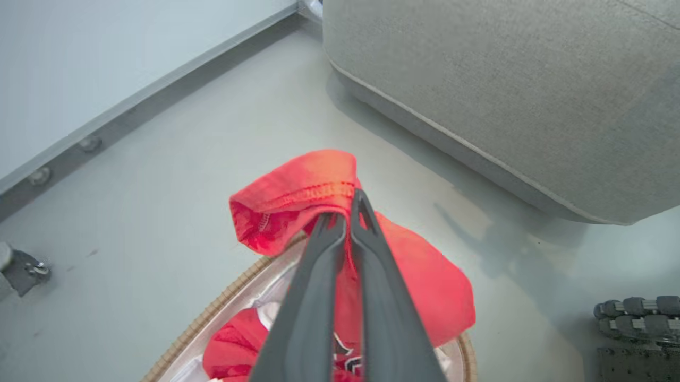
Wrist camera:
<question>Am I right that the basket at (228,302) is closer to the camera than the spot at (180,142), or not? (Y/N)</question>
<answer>Y</answer>
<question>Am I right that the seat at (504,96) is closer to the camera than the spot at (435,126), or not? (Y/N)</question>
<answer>Y</answer>
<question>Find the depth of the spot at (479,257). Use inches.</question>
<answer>Depth: 16.6 in.</answer>
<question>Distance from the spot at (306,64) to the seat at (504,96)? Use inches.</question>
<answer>The distance is about 18.4 in.</answer>
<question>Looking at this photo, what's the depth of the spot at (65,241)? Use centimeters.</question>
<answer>Close to 41.4 cm.</answer>
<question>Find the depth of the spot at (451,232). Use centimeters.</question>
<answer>Around 44.2 cm.</answer>
